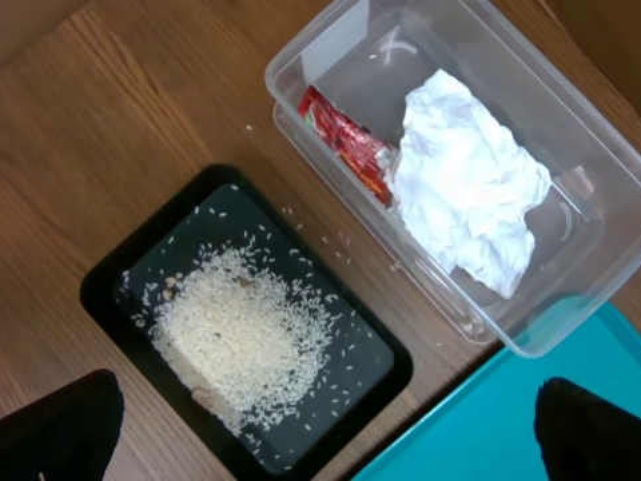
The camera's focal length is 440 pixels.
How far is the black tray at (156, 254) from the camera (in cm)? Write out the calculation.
Physical span: about 28.8 cm
Edge pixels: (143, 224), (347, 441)
Span in the image = sqrt((347 - 143)^2 + (441 - 224)^2) = 298 px
Distance = focal length * physical span / span in the image = 440 * 28.8 / 298 = 42.5 cm
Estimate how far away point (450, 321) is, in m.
0.433
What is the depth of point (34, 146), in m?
0.438
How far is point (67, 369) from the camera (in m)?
0.416
